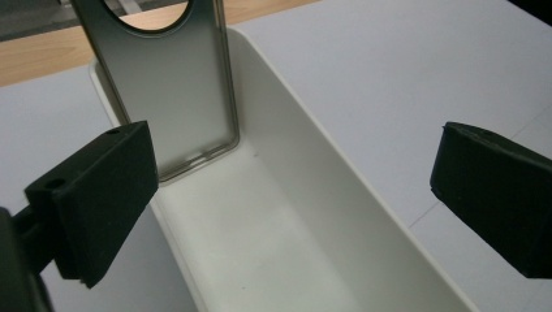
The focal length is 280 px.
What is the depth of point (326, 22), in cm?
37.9
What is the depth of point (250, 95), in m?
0.213
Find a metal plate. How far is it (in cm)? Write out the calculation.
Location: (165, 65)
Edges: (116, 91), (227, 47)
Apparent span = √((227 - 116)² + (91 - 47)²) = 119 px
True span ≈ 7.7 cm
Distance from the camera = focal length × true span / apparent span = 280 × 7.7 / 119 = 18.1 cm
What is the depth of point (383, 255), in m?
0.150
